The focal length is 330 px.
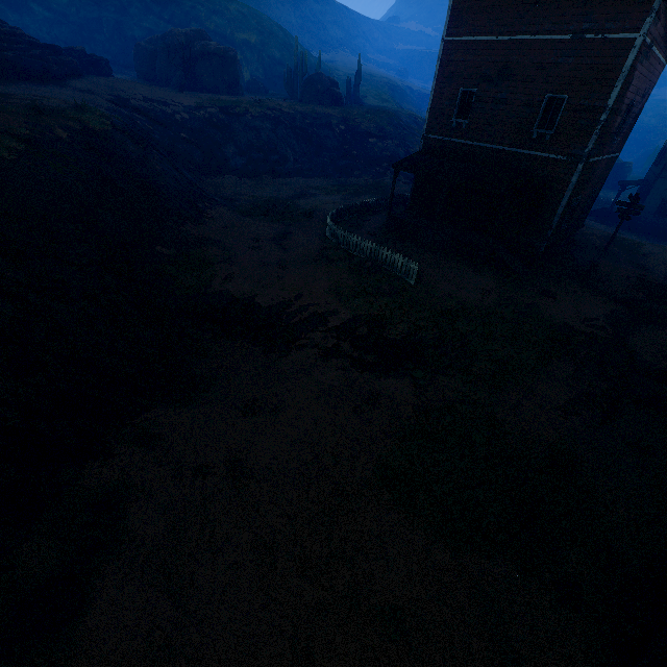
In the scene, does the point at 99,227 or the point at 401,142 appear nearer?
the point at 99,227

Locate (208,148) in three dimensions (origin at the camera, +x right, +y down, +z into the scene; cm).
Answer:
(-1050, -1560, 2812)

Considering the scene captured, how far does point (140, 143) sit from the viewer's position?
19.0 meters

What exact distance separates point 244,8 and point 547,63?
6141cm

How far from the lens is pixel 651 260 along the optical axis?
19.8m

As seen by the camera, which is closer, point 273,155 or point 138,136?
point 138,136

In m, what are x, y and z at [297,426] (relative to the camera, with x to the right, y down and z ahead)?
(-1.15, 3.00, 10.71)

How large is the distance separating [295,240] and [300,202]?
24.5 feet

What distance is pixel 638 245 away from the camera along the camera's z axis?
2192 cm

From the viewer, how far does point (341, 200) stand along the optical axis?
26328 mm

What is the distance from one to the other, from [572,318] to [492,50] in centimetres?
1239

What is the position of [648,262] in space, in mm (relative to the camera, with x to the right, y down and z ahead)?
(18389, -4164, 19453)

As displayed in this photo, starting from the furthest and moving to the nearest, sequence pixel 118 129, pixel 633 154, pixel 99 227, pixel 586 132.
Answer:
pixel 633 154, pixel 118 129, pixel 586 132, pixel 99 227

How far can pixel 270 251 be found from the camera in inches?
669

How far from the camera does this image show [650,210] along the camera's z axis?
32688 mm

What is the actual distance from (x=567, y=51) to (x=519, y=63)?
1.78 meters

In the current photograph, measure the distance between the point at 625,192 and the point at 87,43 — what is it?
82.6 metres

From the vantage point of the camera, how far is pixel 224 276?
49.3ft

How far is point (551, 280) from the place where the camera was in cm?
1606

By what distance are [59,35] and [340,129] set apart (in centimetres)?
4426

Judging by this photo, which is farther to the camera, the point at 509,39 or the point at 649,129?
the point at 649,129

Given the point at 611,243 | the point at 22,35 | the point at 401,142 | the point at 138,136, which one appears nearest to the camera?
the point at 138,136

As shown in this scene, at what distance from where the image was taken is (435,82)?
1698cm
